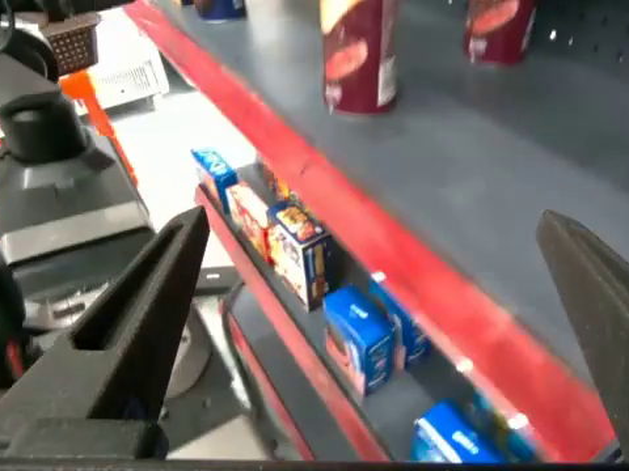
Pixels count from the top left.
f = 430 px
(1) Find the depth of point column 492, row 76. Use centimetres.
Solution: 41 cm
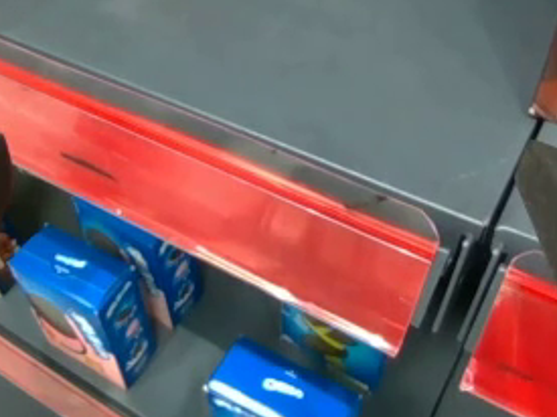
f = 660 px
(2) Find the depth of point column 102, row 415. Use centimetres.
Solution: 59 cm
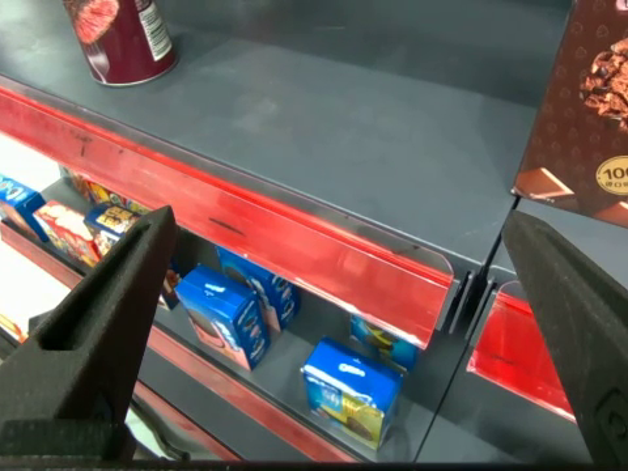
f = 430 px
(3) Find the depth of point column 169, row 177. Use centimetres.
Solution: 27 cm
